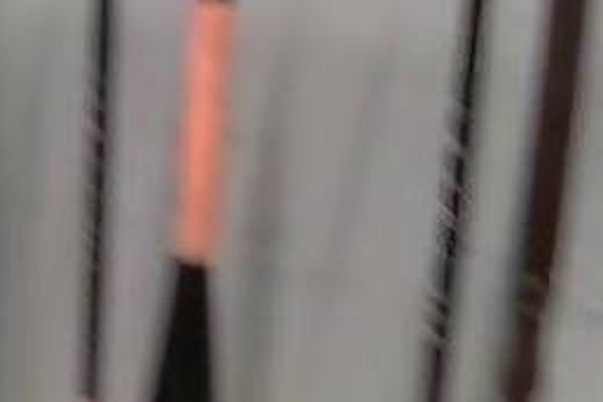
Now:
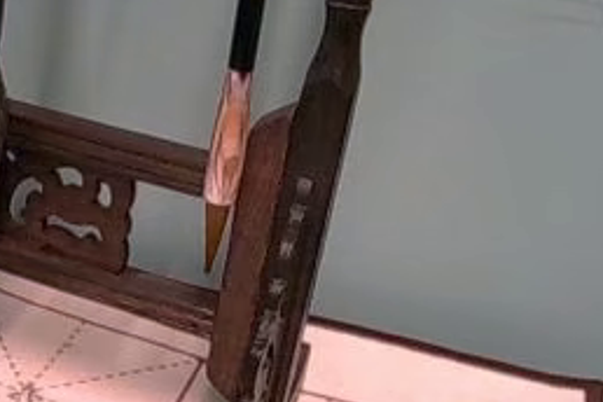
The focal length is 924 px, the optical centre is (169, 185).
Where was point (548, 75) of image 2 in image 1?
out of view
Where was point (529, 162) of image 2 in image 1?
out of view
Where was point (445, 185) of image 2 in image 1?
out of view
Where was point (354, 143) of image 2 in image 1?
out of view
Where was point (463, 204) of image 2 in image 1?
out of view
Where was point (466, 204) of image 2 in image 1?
out of view
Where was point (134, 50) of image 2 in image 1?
out of view
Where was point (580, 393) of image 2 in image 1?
out of view
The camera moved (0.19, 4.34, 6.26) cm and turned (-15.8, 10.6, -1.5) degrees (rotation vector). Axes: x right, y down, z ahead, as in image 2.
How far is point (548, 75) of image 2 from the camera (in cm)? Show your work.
Same point in image 1: out of view, so can't triangulate
Depth ~ 33.7 cm
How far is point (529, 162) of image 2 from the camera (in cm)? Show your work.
Same point in image 1: out of view, so can't triangulate
Depth ~ 35.0 cm
